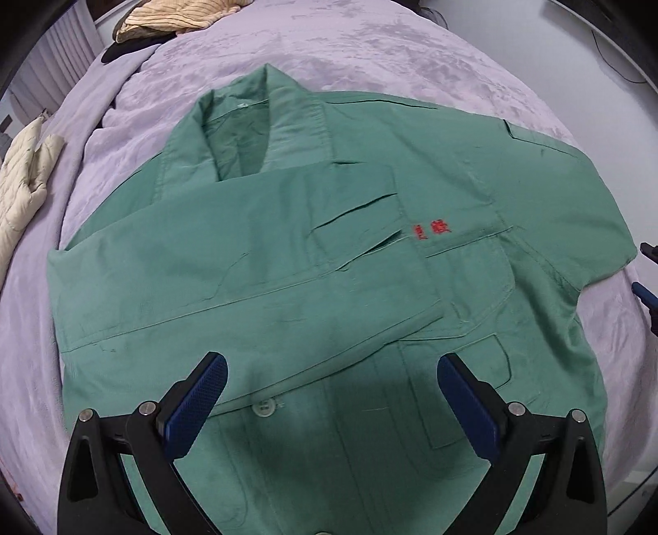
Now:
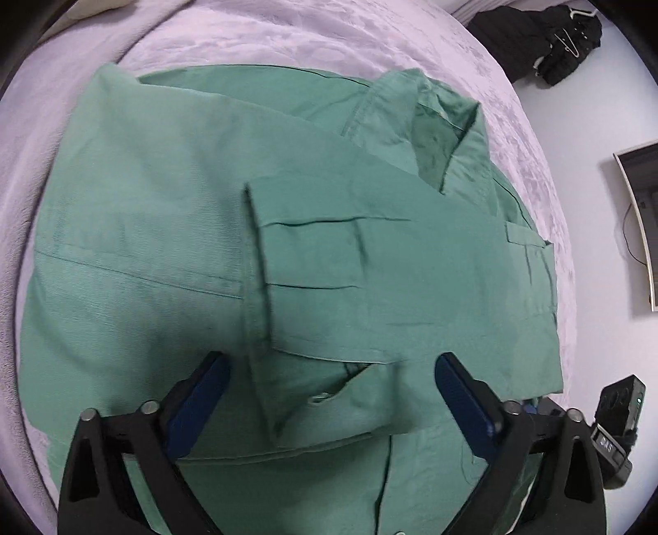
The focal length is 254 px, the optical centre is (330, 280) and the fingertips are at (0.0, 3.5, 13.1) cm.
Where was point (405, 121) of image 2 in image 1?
[197, 148]
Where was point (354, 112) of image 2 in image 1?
[156, 180]
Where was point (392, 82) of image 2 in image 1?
[176, 132]
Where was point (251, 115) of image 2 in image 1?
[108, 232]
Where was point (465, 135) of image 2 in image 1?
[270, 101]
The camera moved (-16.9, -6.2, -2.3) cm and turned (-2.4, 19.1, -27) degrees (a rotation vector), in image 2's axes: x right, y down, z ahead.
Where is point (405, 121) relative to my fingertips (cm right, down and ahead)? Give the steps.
Match in image 1: (197, 148)
Lens distortion: too large to triangulate
Depth ≈ 17.0 cm
Right of the camera ≈ 6.1 cm
Down from the camera ≈ -12.8 cm
Offset = (right, down, depth) - fingertips = (6.1, -12.8, 17.0) - (0.0, 3.5, 13.1) = (6.1, -16.3, 3.9) cm
Between the fingers? no
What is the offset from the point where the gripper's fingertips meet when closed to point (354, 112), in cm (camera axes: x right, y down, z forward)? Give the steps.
Match in image 1: (156, 180)
Lens distortion: too large to triangulate
Depth ≈ 15.1 cm
Right of the camera ≈ 1.7 cm
Down from the camera ≈ -11.9 cm
Offset = (right, down, depth) - fingertips = (1.7, -11.9, 15.1) - (0.0, 3.5, 13.1) = (1.7, -15.4, 2.0) cm
Between the fingers? no
